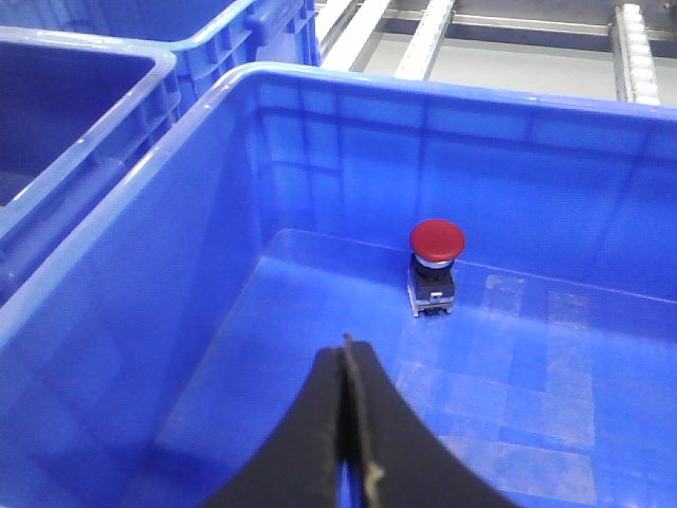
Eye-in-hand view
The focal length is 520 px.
- Which direction, right or left, would a robot push the box at (163, 338) to get it to the red-capped button?
A: left
B: right
- B
- Looking at the gripper camera image, is the red-capped button narrower than 2 centimeters?
A: No
B: Yes
- A
- The box at (163, 338) is the goal: which vertical direction on screen gets the red-capped button there?
A: up
B: down
- B
